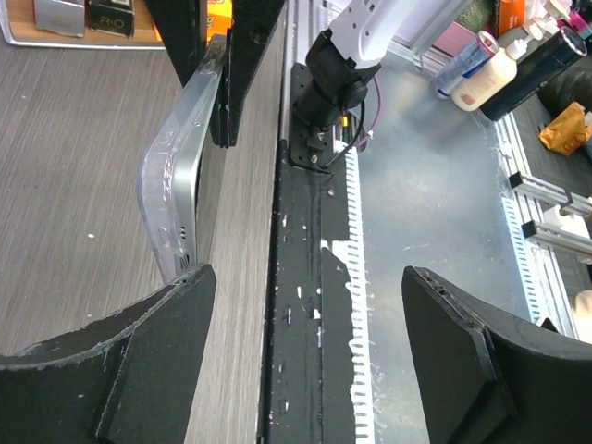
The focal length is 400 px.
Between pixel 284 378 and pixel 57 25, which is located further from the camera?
pixel 57 25

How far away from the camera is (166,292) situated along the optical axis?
114 mm

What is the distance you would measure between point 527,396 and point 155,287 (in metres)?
0.403

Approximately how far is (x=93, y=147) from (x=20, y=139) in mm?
66

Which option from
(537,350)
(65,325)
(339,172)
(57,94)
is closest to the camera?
(537,350)

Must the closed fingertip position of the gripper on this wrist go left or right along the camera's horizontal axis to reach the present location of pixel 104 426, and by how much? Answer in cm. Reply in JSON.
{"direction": "left", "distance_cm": 4.0}

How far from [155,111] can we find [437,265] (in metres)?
0.452

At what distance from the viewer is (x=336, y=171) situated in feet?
1.947

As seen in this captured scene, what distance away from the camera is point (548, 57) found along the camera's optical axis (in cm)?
72.4

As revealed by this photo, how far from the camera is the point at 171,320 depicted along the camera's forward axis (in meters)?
0.106

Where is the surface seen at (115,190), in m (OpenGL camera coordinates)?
(-0.195, 0.035, -0.445)

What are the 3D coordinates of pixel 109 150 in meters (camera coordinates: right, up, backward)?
(-0.208, 0.080, -0.461)

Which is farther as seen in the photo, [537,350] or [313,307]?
[313,307]

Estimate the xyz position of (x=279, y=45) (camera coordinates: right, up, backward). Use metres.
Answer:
(-0.026, 0.292, -0.664)

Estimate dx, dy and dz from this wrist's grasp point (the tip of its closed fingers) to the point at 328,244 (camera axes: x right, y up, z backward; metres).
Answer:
(0.038, -0.012, -0.384)

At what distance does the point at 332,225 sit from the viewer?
0.550 metres

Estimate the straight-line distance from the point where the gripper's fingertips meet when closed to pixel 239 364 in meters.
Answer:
0.310

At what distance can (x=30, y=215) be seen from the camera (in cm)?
39.9

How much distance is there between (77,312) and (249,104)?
13.81 inches

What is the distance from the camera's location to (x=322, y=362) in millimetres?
458

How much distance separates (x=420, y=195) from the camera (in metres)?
0.655

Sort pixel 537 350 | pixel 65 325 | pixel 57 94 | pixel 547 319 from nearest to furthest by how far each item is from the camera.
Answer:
1. pixel 537 350
2. pixel 65 325
3. pixel 57 94
4. pixel 547 319

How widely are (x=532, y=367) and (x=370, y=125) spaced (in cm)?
65.2

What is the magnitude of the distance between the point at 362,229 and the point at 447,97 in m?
0.433

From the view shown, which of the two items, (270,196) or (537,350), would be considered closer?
(537,350)

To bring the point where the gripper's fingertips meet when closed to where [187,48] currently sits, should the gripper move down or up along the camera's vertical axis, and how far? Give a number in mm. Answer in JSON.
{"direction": "up", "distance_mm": 97}

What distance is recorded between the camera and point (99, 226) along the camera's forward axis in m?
0.422
